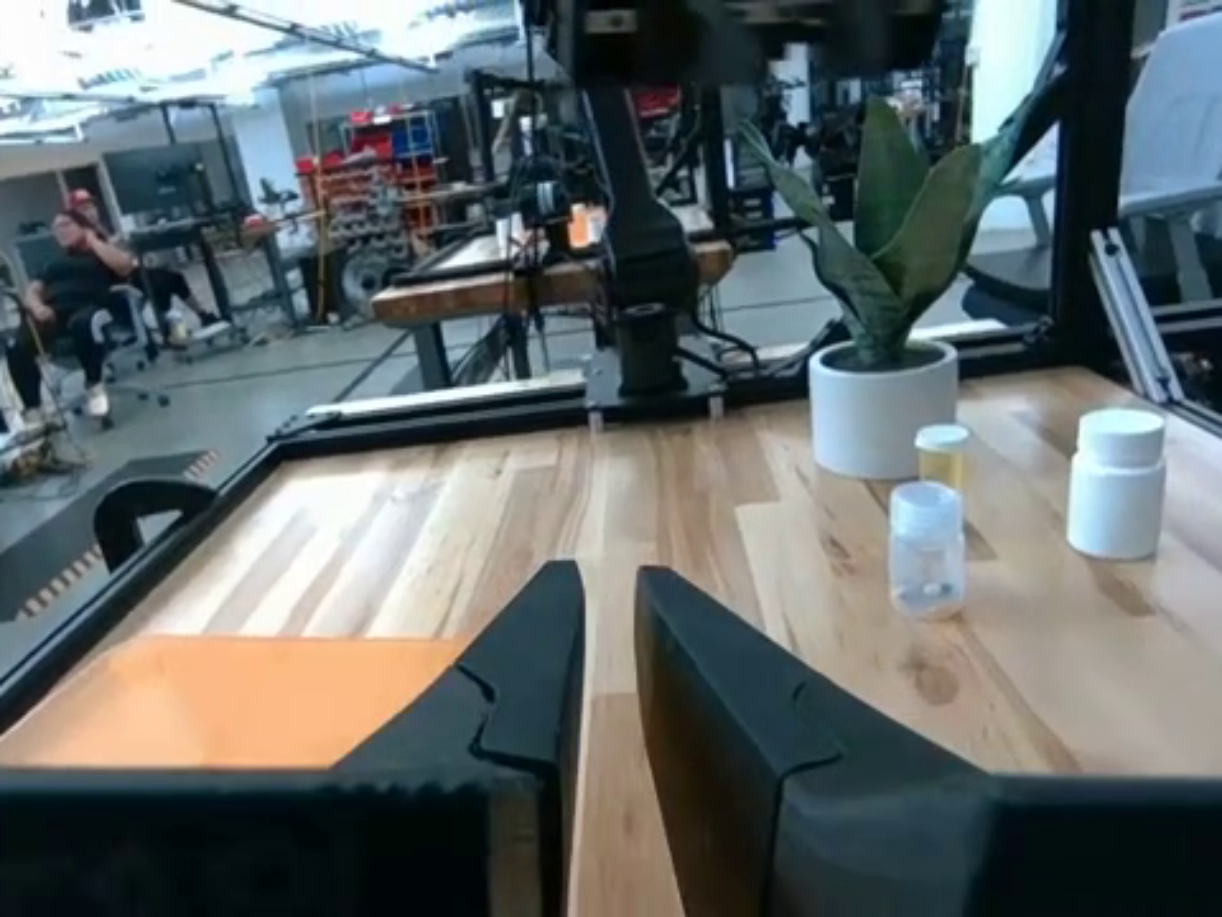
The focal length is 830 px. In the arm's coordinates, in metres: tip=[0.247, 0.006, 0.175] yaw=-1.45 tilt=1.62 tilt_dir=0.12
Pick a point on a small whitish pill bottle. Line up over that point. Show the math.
Small whitish pill bottle: pixel (927, 508)
Spot straight below the gripper: below the picture
Error right in the picture ≈ 0.158 m
Error up in the picture ≈ 0.274 m
Picture right, in the arm's axes = (cos(yaw), sin(yaw)) = (cos(-1.45), sin(-1.45)) = (0.121, -0.993)
Picture up, in the arm's axes = (-sin(yaw), cos(yaw)) = (0.993, 0.121)
Move = error right × picture right + error up × picture up = 0.158 × (0.121, -0.993) + 0.274 × (0.993, 0.121) = (0.291, -0.124) m
New position = tip + move = (0.247, 0.006) + (0.291, -0.124) = (0.538, -0.118) m
Distance to move = √(0.291² + (-0.124)²) = 0.316 m
Already lined up (within 0.02 m)? 0.316 ≥ 0.02, so no
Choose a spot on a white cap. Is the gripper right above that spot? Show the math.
White cap: pixel (1121, 431)
Spot straight below the gripper: below the picture
Error right in the picture ≈ 0.262 m
Error up in the picture ≈ 0.294 m
Picture right, in the arm's axes = (cos(yaw), sin(yaw)) = (cos(-1.45), sin(-1.45)) = (0.121, -0.993)
Picture up, in the arm's axes = (-sin(yaw), cos(yaw)) = (0.993, 0.121)
Move = error right × picture right + error up × picture up = 0.262 × (0.121, -0.993) + 0.294 × (0.993, 0.121) = (0.324, -0.225) m
New position = tip + move = (0.247, 0.006) + (0.324, -0.225) = (0.571, -0.219) m
Distance to move = √(0.324² + (-0.225)²) = 0.394 m
Lined up (within 0.02 m)? 0.394 ≥ 0.02, so no
